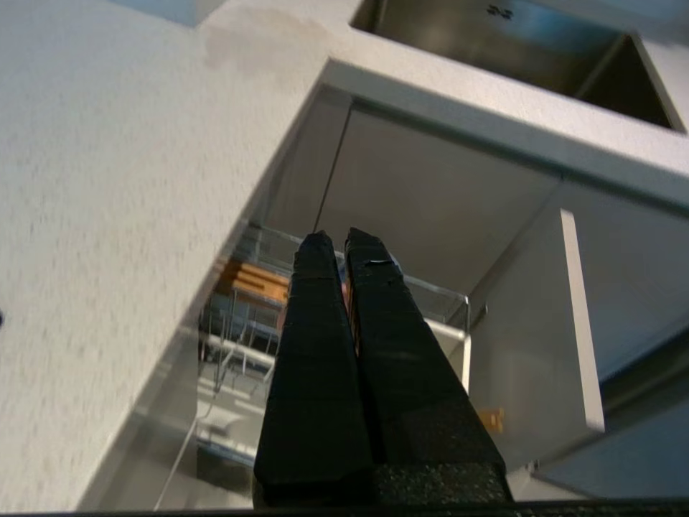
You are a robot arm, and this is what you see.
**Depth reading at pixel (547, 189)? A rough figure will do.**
approximately 666 mm

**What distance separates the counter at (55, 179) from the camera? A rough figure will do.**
approximately 328 mm

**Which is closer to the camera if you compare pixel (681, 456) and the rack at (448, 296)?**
the rack at (448, 296)

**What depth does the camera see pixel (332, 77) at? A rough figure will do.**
approximately 608 mm

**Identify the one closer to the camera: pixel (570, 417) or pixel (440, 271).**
pixel (570, 417)

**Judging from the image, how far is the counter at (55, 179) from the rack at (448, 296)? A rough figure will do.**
approximately 559 mm

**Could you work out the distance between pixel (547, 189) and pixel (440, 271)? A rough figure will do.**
approximately 236 mm

